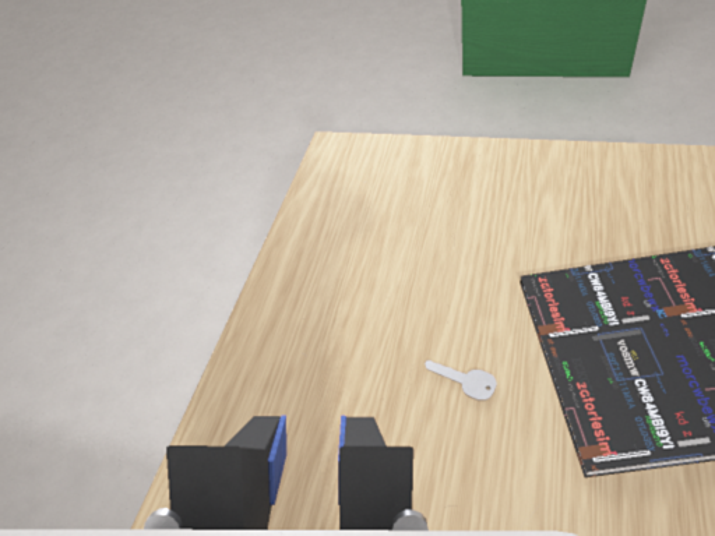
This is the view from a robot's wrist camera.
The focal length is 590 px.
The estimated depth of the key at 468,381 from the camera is 44.6 cm.
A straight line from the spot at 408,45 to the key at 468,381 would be 226.5 cm long.
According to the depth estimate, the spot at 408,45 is 246.6 cm from the camera.
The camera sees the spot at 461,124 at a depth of 207.1 cm.
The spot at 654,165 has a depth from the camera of 56.7 cm.
